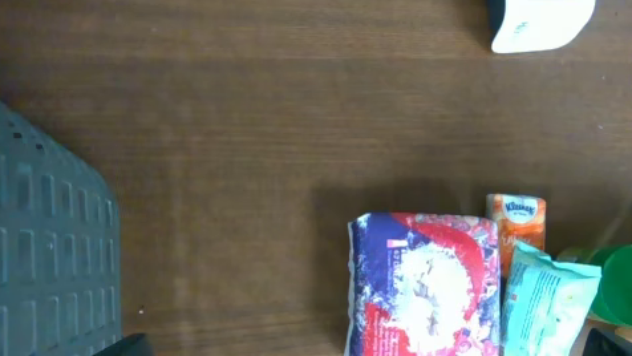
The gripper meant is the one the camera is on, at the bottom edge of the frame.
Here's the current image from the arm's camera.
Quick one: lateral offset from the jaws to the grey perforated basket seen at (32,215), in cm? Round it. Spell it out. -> Left nineteen centimetres.
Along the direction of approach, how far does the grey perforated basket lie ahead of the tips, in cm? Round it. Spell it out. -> Fourteen centimetres.
